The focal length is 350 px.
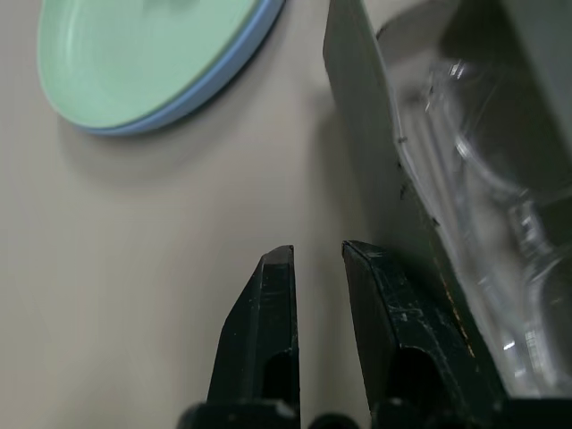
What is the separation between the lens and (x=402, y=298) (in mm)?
70

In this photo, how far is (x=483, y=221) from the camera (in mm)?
120

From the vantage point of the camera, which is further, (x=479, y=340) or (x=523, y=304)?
(x=523, y=304)

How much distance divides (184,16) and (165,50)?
0.024m

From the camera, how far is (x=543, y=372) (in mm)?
103

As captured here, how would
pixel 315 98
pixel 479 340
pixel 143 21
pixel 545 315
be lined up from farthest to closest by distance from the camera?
pixel 143 21 > pixel 315 98 > pixel 545 315 > pixel 479 340

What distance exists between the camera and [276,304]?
0.071 m

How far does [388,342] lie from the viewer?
0.063 m

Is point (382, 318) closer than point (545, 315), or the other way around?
point (382, 318)

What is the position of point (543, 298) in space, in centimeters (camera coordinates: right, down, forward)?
(7.9, 2.5, 10.8)

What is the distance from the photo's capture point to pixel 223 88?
0.638 ft

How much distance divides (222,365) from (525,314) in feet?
0.319

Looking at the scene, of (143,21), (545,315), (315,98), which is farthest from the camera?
(143,21)

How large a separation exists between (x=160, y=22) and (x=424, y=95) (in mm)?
182

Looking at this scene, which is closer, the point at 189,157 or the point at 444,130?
the point at 444,130

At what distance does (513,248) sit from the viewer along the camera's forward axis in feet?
0.379

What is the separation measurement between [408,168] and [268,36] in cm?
14.6

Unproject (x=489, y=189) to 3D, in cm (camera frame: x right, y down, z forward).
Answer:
(7.1, -0.9, 12.3)

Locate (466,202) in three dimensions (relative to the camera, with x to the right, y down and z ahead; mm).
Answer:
(63, -5, 124)

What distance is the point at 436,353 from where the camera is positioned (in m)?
0.059

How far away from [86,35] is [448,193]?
0.273 metres

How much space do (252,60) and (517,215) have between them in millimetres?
147

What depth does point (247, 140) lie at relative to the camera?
0.591 ft
